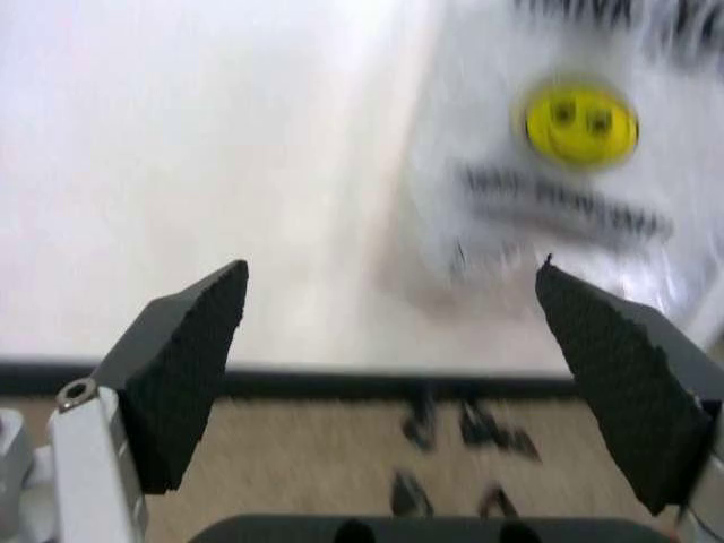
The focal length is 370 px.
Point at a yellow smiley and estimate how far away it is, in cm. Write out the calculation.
Pixel: (577, 121)
Opposite edges: (524, 125), (637, 125)
Size in pixels = 637 - 524 = 113 px
Actual size ~ 10.5 cm
Distance = focal length * actual size / size in pixels = 370 * 10.5 / 113 = 34.4 cm
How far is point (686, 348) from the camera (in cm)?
8.1
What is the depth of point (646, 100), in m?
0.34
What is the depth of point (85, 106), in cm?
31.6
